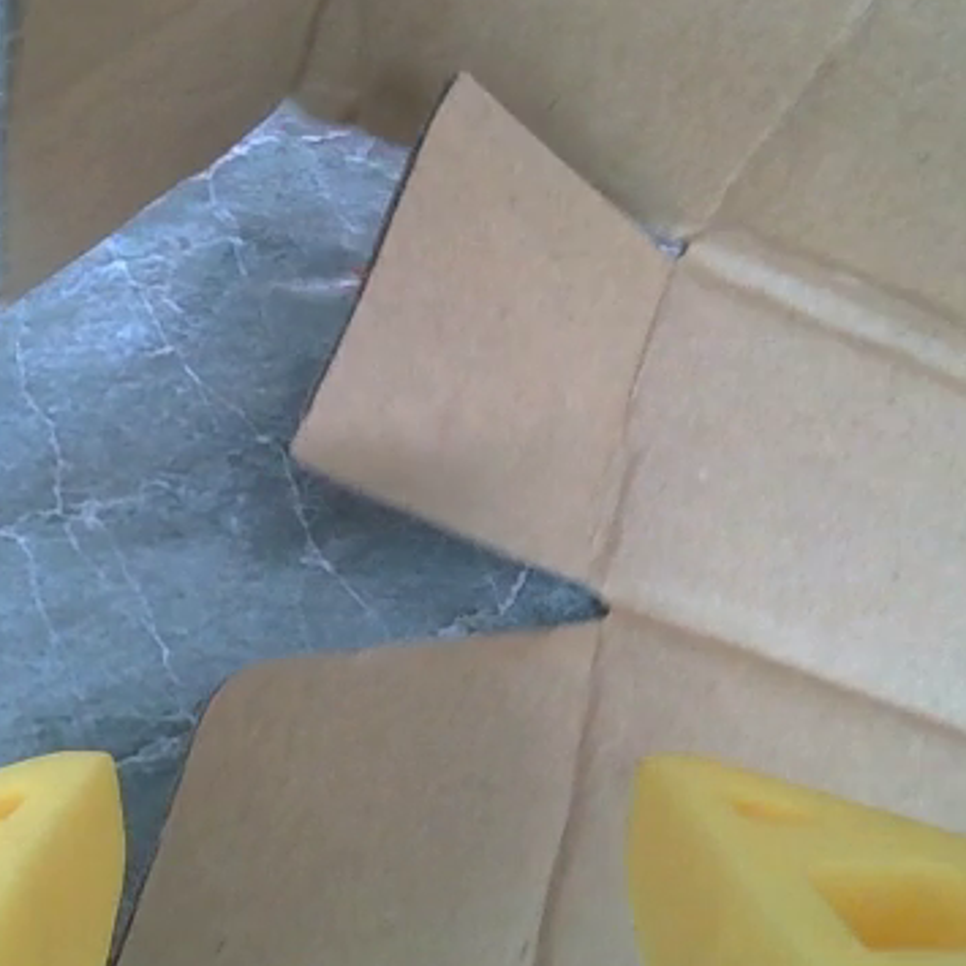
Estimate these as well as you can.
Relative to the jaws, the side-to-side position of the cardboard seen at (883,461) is 71 millimeters to the right.
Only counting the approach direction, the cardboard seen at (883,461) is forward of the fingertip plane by 63 millimeters.
